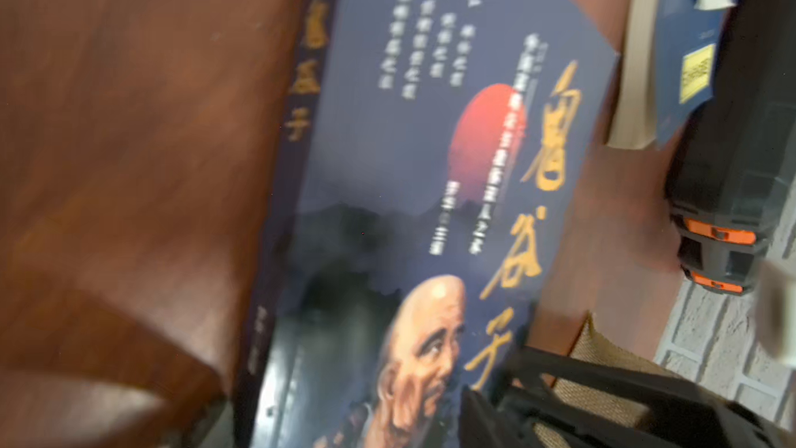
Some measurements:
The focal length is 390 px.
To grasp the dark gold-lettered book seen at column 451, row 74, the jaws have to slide right.
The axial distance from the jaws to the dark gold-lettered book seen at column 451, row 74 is 4.4 cm.
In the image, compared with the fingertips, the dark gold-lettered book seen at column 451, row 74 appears higher.
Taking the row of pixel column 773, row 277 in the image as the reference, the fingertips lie below it.
